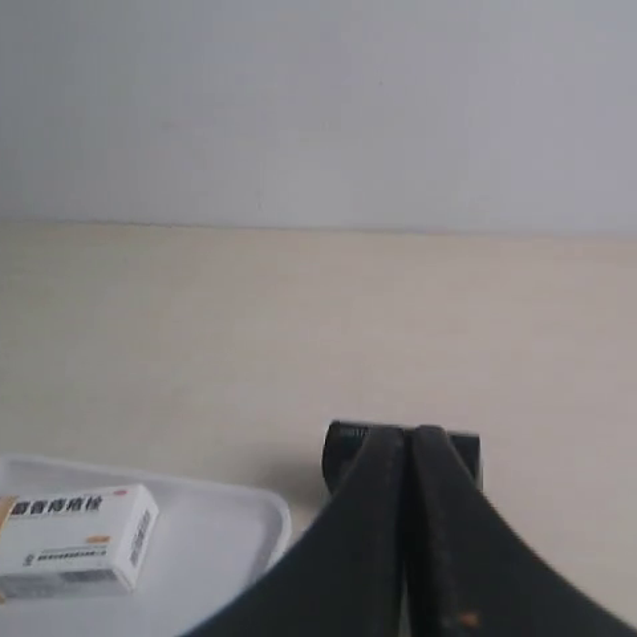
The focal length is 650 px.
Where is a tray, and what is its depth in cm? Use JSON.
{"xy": [220, 534], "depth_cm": 42.8}
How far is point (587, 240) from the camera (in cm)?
64.1
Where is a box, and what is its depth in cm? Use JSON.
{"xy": [78, 543], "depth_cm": 39.5}
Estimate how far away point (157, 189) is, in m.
0.73
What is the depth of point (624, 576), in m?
0.38
